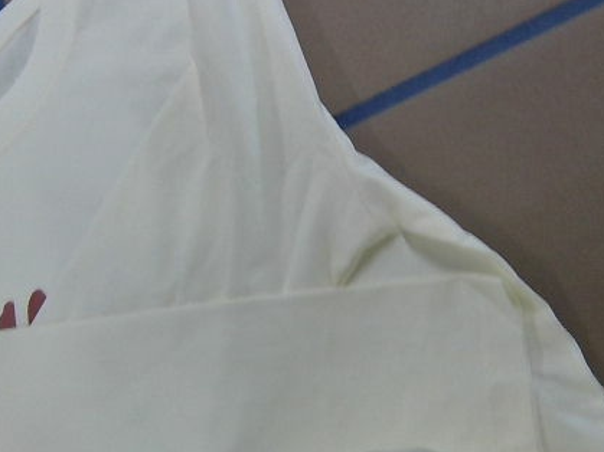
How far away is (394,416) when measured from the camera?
32.2cm

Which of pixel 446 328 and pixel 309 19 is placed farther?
pixel 309 19

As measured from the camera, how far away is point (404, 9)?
35.4cm

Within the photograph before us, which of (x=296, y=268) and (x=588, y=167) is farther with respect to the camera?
(x=296, y=268)

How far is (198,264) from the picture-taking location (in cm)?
36.8

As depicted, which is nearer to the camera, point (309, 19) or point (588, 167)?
point (588, 167)

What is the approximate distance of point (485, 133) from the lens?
32.9 centimetres

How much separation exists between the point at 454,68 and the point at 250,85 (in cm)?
11.4

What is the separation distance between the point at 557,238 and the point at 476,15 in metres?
0.124

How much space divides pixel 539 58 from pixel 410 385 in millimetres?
174

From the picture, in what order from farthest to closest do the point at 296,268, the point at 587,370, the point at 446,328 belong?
1. the point at 296,268
2. the point at 446,328
3. the point at 587,370

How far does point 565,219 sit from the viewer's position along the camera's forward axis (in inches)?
12.21

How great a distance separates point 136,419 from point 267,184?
0.461ft

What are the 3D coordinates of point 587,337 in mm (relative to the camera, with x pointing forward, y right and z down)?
(300, 129, 51)

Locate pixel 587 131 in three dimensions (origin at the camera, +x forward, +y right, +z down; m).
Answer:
(0.313, 0.138, -0.045)

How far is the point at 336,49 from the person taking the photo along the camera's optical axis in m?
0.363

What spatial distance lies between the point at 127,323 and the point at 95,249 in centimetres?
4.7

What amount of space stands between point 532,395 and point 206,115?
225 mm

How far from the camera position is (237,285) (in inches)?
14.11

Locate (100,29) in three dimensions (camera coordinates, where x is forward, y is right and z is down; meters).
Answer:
(0.417, -0.126, -0.123)

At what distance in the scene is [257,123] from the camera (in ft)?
1.207

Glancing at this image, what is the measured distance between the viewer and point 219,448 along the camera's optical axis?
346mm

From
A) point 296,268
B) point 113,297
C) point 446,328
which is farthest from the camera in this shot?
point 113,297
